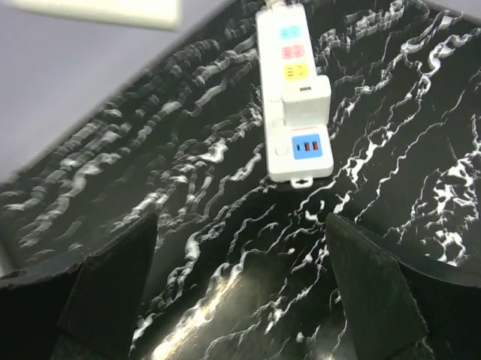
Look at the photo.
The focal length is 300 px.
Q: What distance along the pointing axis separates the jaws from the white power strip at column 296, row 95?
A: ~8.1 inches
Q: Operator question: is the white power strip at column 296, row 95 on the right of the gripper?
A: Yes
